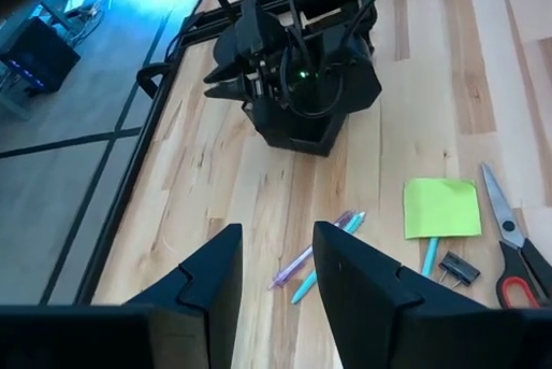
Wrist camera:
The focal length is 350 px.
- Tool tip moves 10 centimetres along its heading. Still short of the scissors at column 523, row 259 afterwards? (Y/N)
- Y
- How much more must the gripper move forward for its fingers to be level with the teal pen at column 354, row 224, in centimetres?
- The teal pen at column 354, row 224: 28.8 centimetres.
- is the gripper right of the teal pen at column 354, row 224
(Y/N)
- N
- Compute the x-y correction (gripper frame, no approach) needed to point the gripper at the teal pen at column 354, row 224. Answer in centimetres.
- Move 12.0 centimetres right and 14.4 centimetres down.
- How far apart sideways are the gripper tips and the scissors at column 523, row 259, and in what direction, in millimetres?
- That's 259 millimetres right.
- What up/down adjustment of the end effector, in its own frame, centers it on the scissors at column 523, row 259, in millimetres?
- Shift 134 millimetres down.
